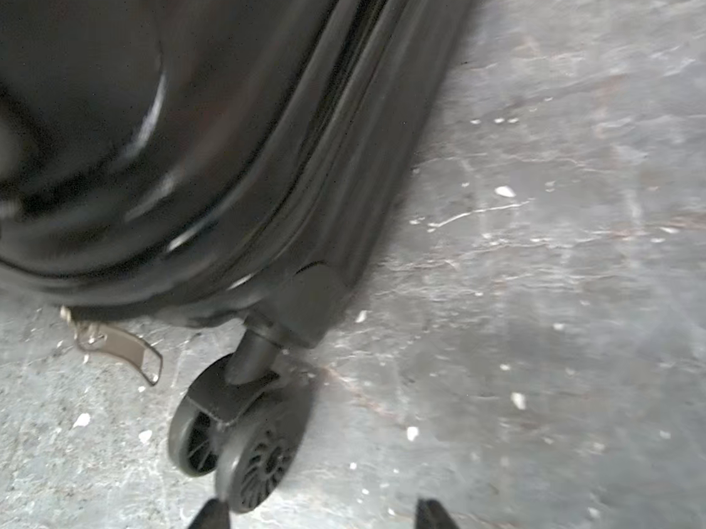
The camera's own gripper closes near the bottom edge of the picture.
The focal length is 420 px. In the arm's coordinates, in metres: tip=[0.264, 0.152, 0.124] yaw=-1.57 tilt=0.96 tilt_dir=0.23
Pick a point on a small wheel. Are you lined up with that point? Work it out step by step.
Small wheel: at (192, 447)
Where the gripper would land if lowered vertically: (410, 509)
Offset right in the picture ≈ -0.079 m
Offset up in the picture ≈ 0.021 m
Picture right, in the arm's axes = (cos(yaw), sin(yaw)) = (cos(-1.57), sin(-1.57)) = (0.001, -1.000)
Picture up, in the arm's axes = (-sin(yaw), cos(yaw)) = (1.000, 0.001)
Move = offset right * picture right + offset up * picture up = -0.079 * (0.001, -1.000) + 0.021 * (1.000, 0.001) = (0.021, 0.079) m
Target = tip + move = (0.264, 0.152) + (0.021, 0.079) = (0.285, 0.231) m
Length of the move = sqrt(0.021^2 + 0.079^2) = 0.082 m
Lined up (within 0.02 m)? 0.082 >= 0.02, so no
